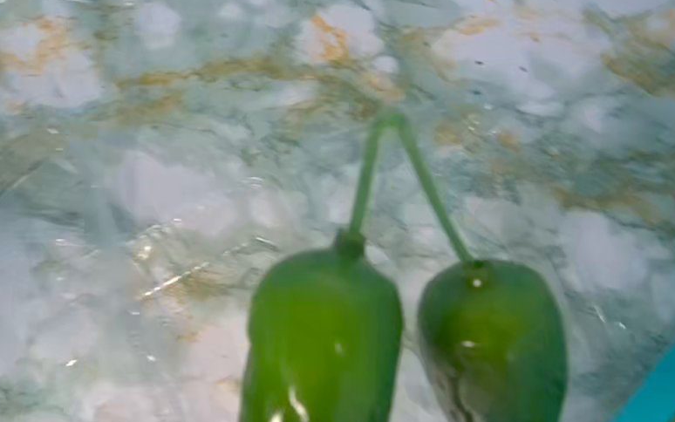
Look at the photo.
In the actual world, the point at (584, 282) is how far from the point at (30, 19)?
Answer:
The vector from the point at (584, 282) to the point at (30, 19) has a length of 14.2 inches.
What's the camera's distance to the point at (584, 282)?
Answer:
The z-distance from the camera to the point at (584, 282) is 12.8 inches.
Compare the depth of the point at (79, 408) and the point at (30, 19); which is closer to the camera?
Answer:
Between the point at (79, 408) and the point at (30, 19), the lens is nearest to the point at (79, 408).
is the point at (246, 193) further away than 30 inches from cam
Yes or no?
Answer:
no
What's the distance from my viewpoint to the point at (31, 204)?
Answer:
Looking through the camera, the point at (31, 204) is about 13.0 inches away.
Calculate the distance from the point at (314, 138) to the point at (246, 193).
Answer:
Taking depth into account, the point at (314, 138) and the point at (246, 193) are 1.9 inches apart.
